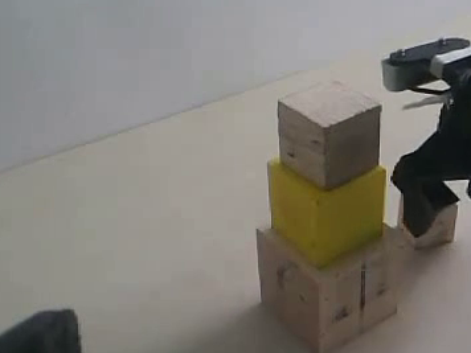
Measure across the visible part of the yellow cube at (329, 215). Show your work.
Actual size ≈ 8.0 cm
Edge pixels: (272, 211), (382, 220)
Apparent size = √((382 − 272)² + (220 − 211)²) = 110 px
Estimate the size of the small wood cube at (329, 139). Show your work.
Actual size ≈ 7.1 cm
Edge pixels: (329, 83), (329, 188)
Apparent size = 188 − 83 = 105 px
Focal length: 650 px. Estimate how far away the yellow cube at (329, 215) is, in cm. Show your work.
Distance from the camera = focal length × actual size / apparent size = 650 × 8.0 / 110 = 47.3 cm
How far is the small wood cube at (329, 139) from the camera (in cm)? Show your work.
Distance from the camera = focal length × actual size / apparent size = 650 × 7.1 / 105 = 44.0 cm
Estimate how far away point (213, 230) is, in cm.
61.1
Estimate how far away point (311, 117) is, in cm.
40.8
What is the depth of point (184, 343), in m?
0.499
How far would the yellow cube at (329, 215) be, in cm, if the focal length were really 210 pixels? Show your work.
Distance from the camera = focal length × actual size / apparent size = 210 × 8.0 / 110 = 15.3 cm
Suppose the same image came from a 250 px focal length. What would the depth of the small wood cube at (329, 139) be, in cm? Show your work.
Distance from the camera = focal length × actual size / apparent size = 250 × 7.1 / 105 = 16.9 cm
